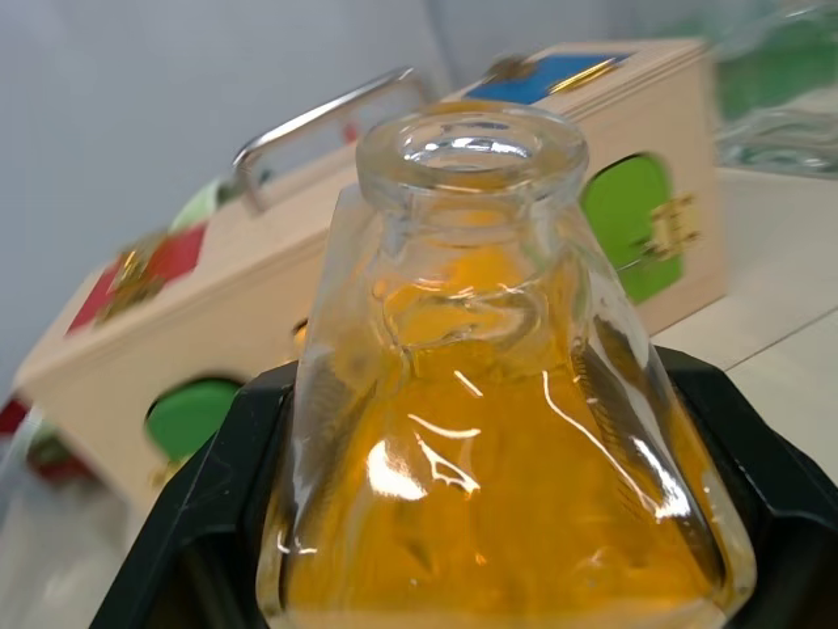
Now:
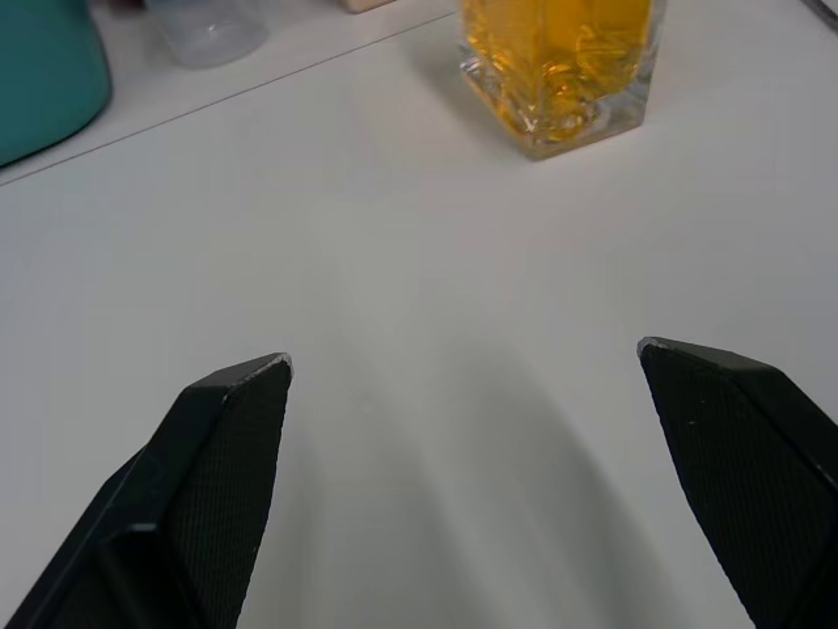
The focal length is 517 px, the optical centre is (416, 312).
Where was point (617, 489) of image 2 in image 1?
out of view
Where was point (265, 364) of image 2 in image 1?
on the gripper
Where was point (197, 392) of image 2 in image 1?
on the gripper
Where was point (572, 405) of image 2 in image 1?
out of view
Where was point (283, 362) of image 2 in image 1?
on the gripper
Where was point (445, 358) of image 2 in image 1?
out of view
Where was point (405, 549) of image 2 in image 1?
out of view
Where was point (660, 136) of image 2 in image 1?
out of view
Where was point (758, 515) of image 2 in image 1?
on the gripper
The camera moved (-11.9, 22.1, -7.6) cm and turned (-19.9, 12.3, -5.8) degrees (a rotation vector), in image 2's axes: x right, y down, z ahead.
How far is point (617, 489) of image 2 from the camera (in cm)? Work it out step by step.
In image 1: out of view, so can't triangulate
Estimated depth ≈ 12.7 cm
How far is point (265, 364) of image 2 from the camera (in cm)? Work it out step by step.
In image 1: it moves with the camera, so can't triangulate
Estimated depth ≈ 9.0 cm
